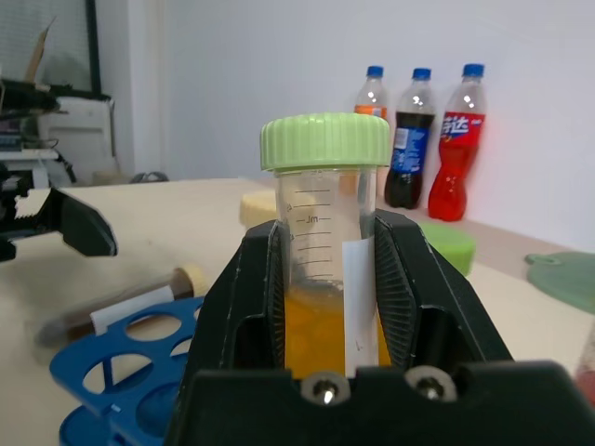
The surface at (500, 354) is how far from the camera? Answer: The surface at (500, 354) sits about 6.4 cm away.
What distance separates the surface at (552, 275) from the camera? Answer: Maybe 42.5 cm.
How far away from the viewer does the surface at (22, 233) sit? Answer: About 23.4 cm from the camera.
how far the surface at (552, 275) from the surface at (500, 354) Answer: It comes to 45.0 cm.
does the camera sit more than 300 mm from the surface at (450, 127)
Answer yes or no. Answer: Yes
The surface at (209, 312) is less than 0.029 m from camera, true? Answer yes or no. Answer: No
